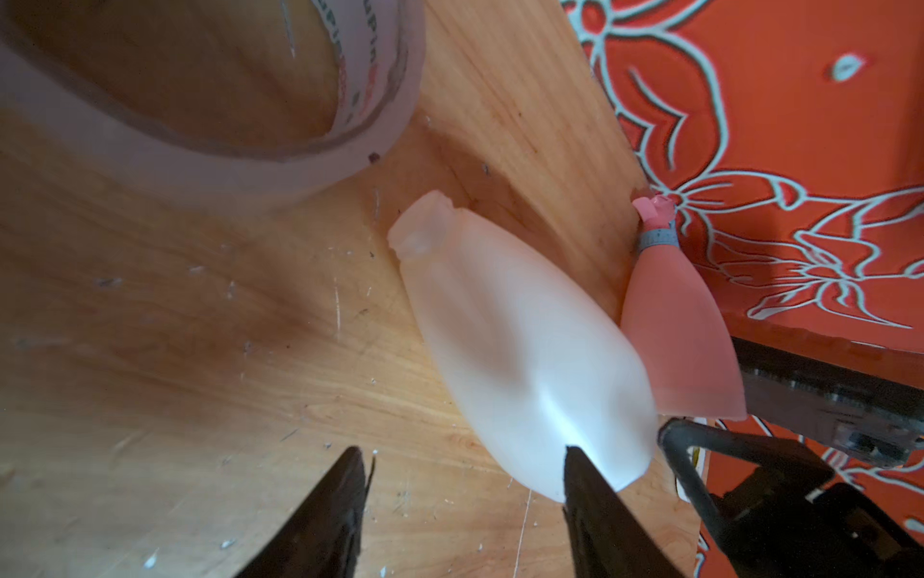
Prompt: From the fingertips, how would one move along the gripper's axes to arrive at the white bottle at (540, 368)?
Response: Right 0.027 metres, up 0.007 metres and forward 0.030 metres.

Prompt: Forward distance along the gripper's axis, fingertips to the pink bottle at (675, 330)?
Response: 0.139 metres.

Prompt: How far to the side of the end effector does the pink bottle at (675, 330) lie?
Response: Right 0.156 metres.

